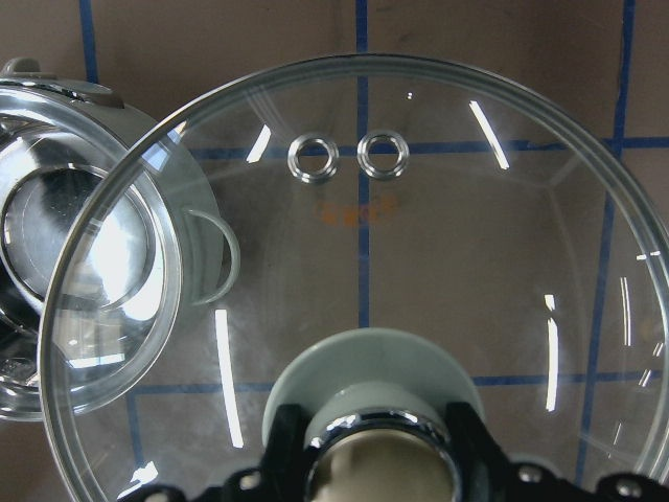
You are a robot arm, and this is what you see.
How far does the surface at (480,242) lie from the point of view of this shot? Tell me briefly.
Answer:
17.9 inches or so.
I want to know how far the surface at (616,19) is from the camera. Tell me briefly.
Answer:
Somewhere near 16.7 inches.
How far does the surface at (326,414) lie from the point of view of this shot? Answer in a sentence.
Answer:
The surface at (326,414) sits about 5.4 inches away.
